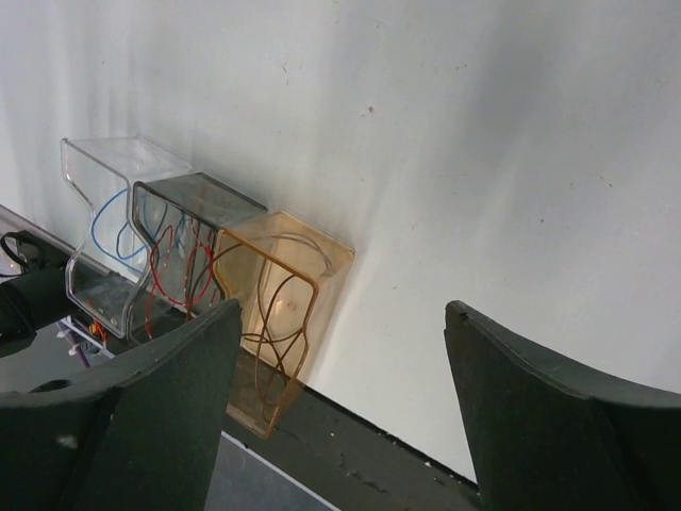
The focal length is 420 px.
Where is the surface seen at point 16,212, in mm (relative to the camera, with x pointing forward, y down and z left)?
(510, -57, 408)

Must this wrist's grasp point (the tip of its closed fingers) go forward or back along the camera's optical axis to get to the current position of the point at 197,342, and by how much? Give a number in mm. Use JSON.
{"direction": "back", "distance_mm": 45}

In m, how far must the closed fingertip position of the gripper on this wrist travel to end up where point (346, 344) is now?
0.202

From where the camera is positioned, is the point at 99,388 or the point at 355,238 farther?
the point at 355,238

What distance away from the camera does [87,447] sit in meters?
0.061

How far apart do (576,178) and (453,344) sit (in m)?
0.150

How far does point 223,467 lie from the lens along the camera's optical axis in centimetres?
49.1

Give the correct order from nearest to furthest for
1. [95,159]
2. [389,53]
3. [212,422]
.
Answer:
[212,422]
[389,53]
[95,159]

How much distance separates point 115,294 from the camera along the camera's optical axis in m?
0.417

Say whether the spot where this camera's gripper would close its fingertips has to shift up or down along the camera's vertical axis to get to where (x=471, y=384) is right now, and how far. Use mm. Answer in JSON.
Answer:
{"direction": "down", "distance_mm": 19}

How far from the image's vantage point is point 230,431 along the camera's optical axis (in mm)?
456

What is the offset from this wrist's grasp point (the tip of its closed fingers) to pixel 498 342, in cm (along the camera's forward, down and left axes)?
(-5.0, 0.3, -3.8)

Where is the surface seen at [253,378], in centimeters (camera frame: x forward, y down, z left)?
(38.1, 11.0, 8.4)

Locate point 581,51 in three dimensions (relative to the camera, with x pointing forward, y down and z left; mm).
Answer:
(209, -105, -120)

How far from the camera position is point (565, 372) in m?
0.080

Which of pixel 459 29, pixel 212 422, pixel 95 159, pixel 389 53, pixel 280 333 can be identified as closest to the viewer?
pixel 212 422

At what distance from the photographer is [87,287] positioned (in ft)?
1.437

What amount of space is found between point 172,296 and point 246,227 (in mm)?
181

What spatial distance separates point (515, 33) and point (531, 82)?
0.027 m

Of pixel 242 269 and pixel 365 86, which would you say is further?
pixel 242 269

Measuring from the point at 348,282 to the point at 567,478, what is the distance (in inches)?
10.14

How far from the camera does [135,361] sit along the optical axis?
88mm

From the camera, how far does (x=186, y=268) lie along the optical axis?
1.306ft

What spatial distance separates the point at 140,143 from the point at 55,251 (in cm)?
22.7

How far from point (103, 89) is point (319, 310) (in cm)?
28.0

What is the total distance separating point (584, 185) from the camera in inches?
8.99

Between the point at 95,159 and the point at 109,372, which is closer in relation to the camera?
the point at 109,372
